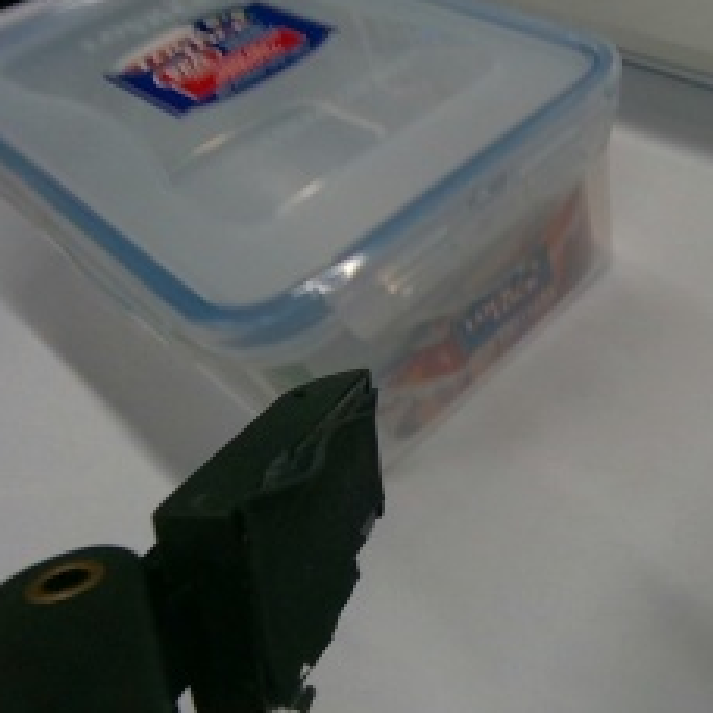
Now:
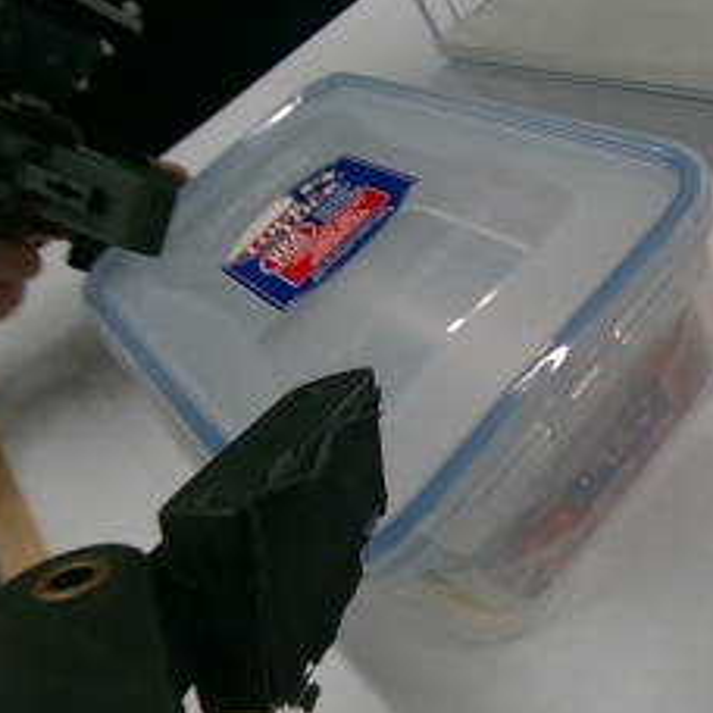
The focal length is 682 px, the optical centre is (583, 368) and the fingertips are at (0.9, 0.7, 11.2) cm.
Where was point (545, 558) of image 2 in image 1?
[420, 397]
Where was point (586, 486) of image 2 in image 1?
[469, 331]
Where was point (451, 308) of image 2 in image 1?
[363, 131]
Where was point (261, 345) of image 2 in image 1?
[151, 146]
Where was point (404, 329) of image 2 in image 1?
[311, 144]
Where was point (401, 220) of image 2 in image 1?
[316, 60]
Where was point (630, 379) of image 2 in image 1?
[527, 226]
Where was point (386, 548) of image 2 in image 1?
[265, 312]
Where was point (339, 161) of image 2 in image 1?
[250, 4]
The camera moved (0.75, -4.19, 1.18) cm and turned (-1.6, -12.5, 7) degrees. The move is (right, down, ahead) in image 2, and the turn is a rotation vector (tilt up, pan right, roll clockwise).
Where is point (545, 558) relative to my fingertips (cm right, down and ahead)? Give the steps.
In image 1: (420, 397)
Lens distortion: small
Without the rotation = (420, 397) rotated by (1.6, 12.5, -7) degrees = (575, 388)
Shift in y = 388 - 558 = -170 px
Pixels from centre = 388 - 368 = 20 px
Depth = (focal length * move down - pixels from centre * move ahead) / shift = (682 * (-4.19) - 20 * 1.18) / (-170) = (-2857.58 - 23.6) / (-170) = -2881.18 / (-170) = 16.9 cm
Right of the camera = (x - centre x) * depth / focal length = (545 - 583) * 16.9 / 682 = -0.9 cm
Down from the camera = (y - centre y) * depth / focal length = (558 - 368) * 16.9 / 682 = 4.7 cm
From the fingertips = (right, down, depth) - fingertips = (-0.9, 4.7, 16.9) - (0.9, 0.7, 11.2) = (-1.8, 4.0, 5.7) cm
Between the fingers? no
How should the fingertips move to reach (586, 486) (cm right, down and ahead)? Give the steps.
In image 1: (469, 331)
Lens distortion: small
Without the rotation = (469, 331) rotated by (1.6, 12.5, -7) degrees = (614, 317)
Shift in y = 317 - 486 = -169 px
Pixels from centre = 317 - 368 = -51 px
Depth = (focal length * move down - pixels from centre * move ahead) / shift = (682 * (-4.19) - (-51) * 1.18) / (-169) = (-2857.58 - (-60.18)) / (-169) = -2797.4 / (-169) = 16.6 cm
Right of the camera = (x - centre x) * depth / focal length = (586 - 583) * 16.6 / 682 = 0.1 cm
Down from the camera = (y - centre y) * depth / focal length = (486 - 368) * 16.6 / 682 = 2.9 cm
From the fingertips = (right, down, depth) - fingertips = (0.1, 2.9, 16.6) - (0.9, 0.7, 11.2) = (-0.8, 2.2, 5.4) cm
Between the fingers? no
